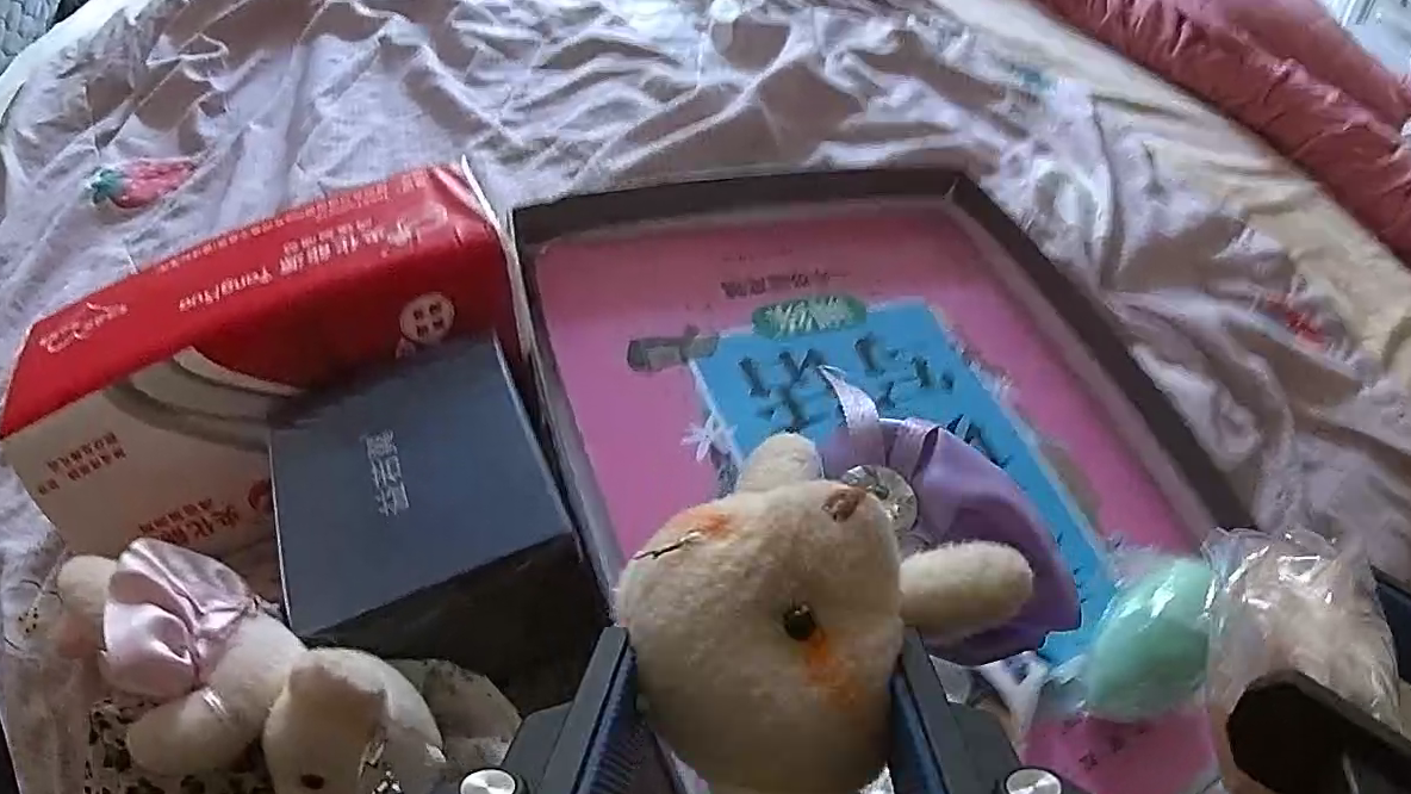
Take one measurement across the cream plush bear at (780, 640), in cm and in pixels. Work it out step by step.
Actual size ~ 4.9 cm
Edges: (686, 761), (882, 512)
Size in pixels = sqrt((882 - 686)**2 + (761 - 512)**2) = 317 px
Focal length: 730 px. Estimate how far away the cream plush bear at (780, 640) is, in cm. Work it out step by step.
Distance from the camera = focal length * actual size / size in pixels = 730 * 4.9 / 317 = 11.3 cm
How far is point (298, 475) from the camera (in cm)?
16.3
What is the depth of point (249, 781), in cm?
11.9
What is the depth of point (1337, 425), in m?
0.32
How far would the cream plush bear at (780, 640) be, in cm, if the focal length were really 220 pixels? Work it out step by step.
Distance from the camera = focal length * actual size / size in pixels = 220 * 4.9 / 317 = 3.4 cm
